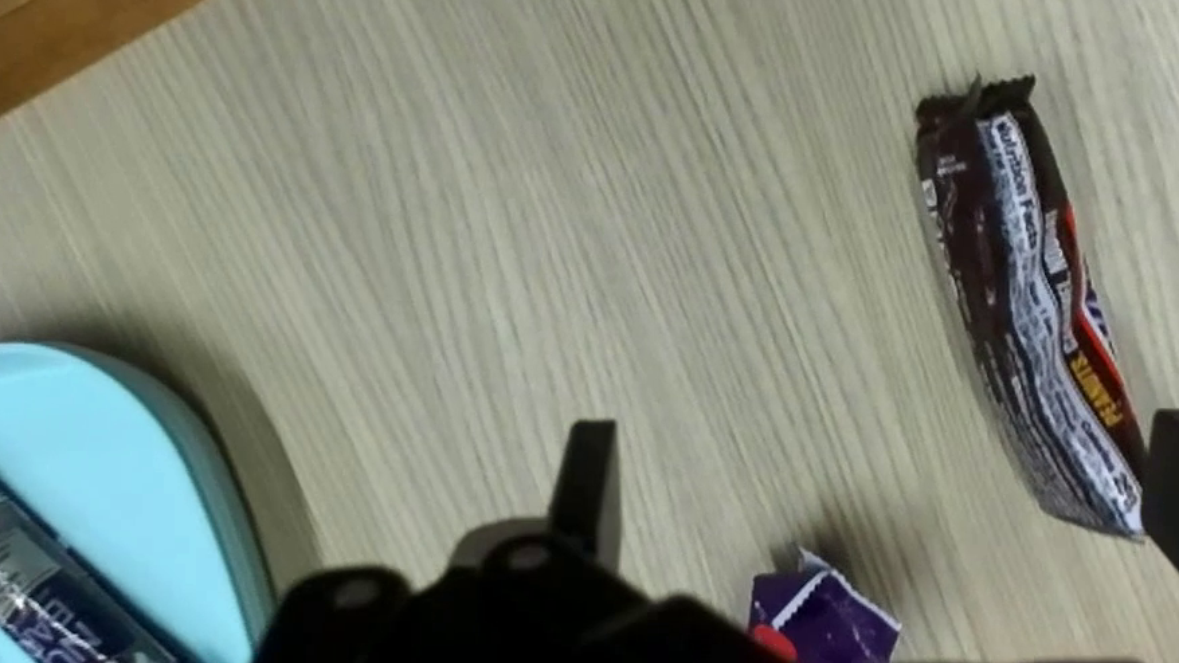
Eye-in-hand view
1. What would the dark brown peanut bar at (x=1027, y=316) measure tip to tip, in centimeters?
11.8
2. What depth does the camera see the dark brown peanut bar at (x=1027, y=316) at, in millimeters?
248
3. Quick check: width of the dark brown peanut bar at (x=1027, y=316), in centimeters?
3.7
